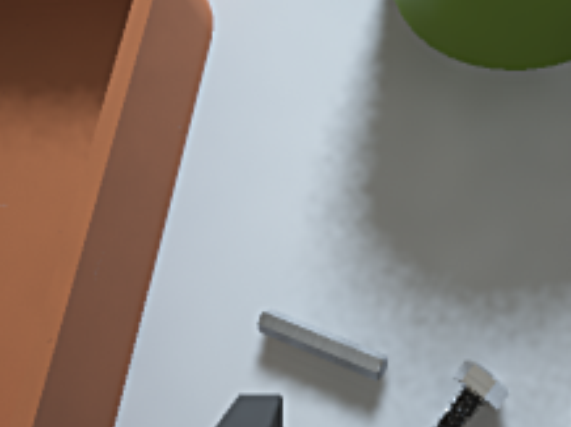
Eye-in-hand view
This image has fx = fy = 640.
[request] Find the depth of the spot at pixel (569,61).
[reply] The camera is 19.3 cm from the spot at pixel (569,61).
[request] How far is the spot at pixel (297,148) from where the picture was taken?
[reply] The spot at pixel (297,148) sits about 21.6 cm away.
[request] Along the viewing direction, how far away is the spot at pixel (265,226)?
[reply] Its depth is about 20.8 cm.
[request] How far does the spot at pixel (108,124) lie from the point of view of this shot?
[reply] 20.2 cm.
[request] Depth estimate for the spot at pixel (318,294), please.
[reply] I'd estimate 19.2 cm.
